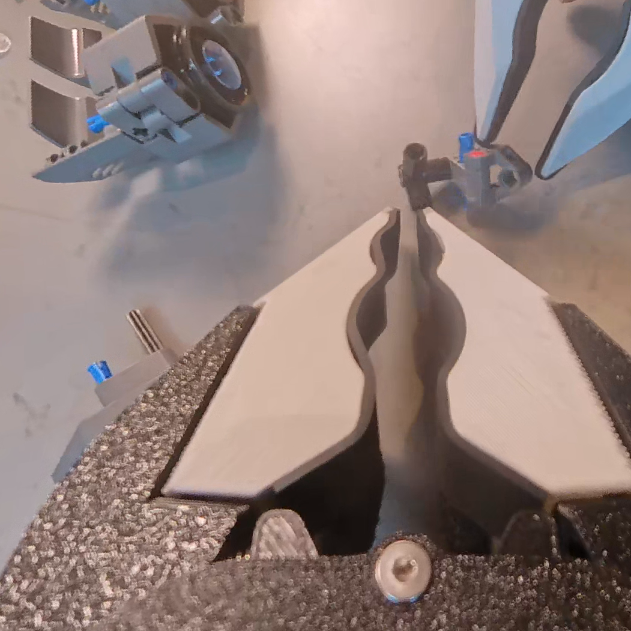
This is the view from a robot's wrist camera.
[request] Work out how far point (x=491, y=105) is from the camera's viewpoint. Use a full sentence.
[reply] The camera sees point (x=491, y=105) at a depth of 4.8 inches.
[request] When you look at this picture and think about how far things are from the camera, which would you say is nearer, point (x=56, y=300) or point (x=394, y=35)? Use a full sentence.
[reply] When point (x=56, y=300) and point (x=394, y=35) are compared by distance to the camera, the closer is point (x=394, y=35).
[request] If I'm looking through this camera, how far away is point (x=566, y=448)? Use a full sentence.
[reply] The distance between the lens and point (x=566, y=448) is 2.6 inches.
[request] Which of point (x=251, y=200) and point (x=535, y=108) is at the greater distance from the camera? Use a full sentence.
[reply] Of point (x=251, y=200) and point (x=535, y=108), the one with the larger depth is point (x=251, y=200).
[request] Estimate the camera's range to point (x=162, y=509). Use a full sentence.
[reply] The depth of point (x=162, y=509) is 2.8 inches.
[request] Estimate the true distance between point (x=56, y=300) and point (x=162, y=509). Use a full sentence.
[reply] The estimated distance from point (x=162, y=509) to point (x=56, y=300) is 5.9 inches.
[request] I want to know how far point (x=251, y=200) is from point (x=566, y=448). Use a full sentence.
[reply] Point (x=251, y=200) and point (x=566, y=448) sit about 5.5 inches from each other.
